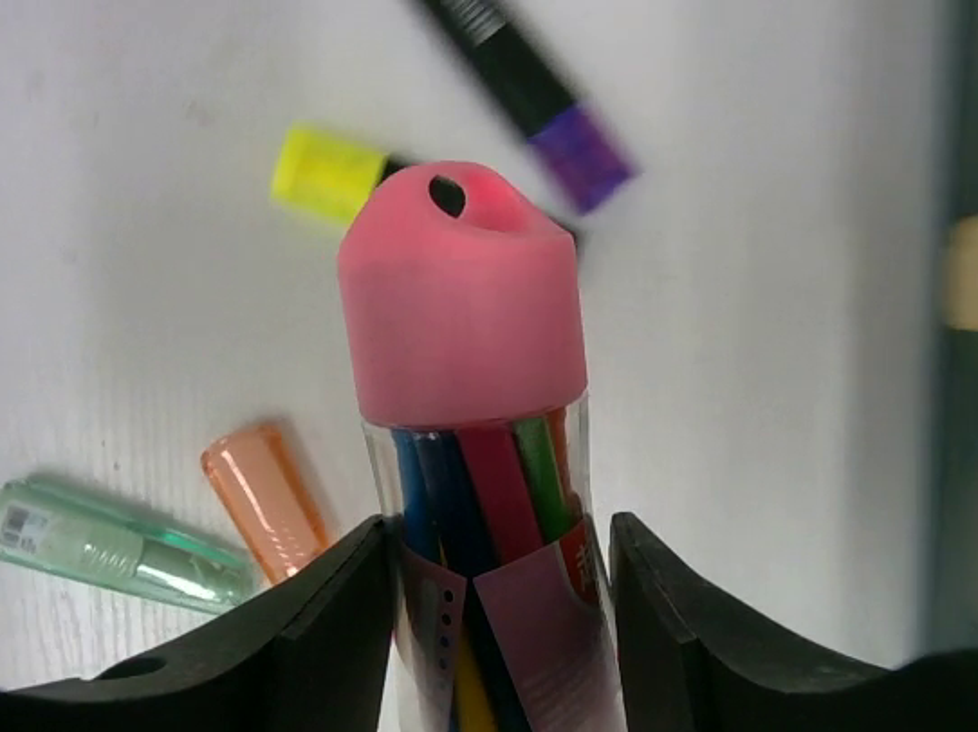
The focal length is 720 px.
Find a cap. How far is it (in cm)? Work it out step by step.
Location: (251, 469)
Edge pixels: (234, 518), (302, 484)
Size in the image = √((302 - 234)² + (518 - 484)²) = 76 px
Physical size ≈ 2.5 cm
Depth = focal length × physical size / size in the image = 720 × 2.5 / 76 = 23.7 cm
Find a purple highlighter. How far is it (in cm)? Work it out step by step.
Location: (529, 91)
Edge pixels: (501, 108), (550, 70)
Size in the image = √((550 - 501)² + (108 - 70)²) = 62 px
Physical size ≈ 2.1 cm
Depth = focal length × physical size / size in the image = 720 × 2.1 / 62 = 24.4 cm
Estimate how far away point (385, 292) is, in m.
0.113
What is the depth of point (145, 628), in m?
0.248
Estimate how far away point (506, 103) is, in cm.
24.2
